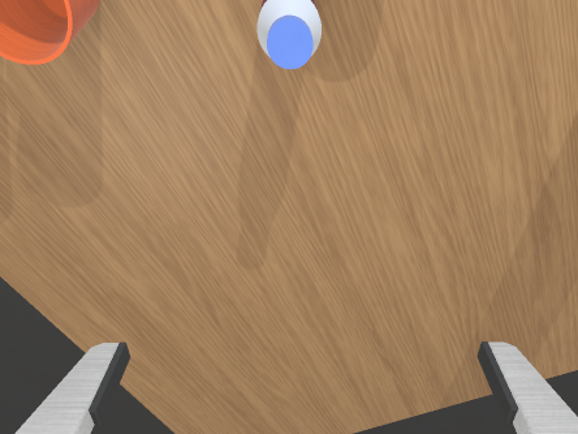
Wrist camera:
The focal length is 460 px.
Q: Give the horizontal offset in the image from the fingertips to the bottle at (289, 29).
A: 0.009 m left.
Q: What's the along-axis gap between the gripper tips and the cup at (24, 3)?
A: About 0.365 m.
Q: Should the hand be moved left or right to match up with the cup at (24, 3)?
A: Left.
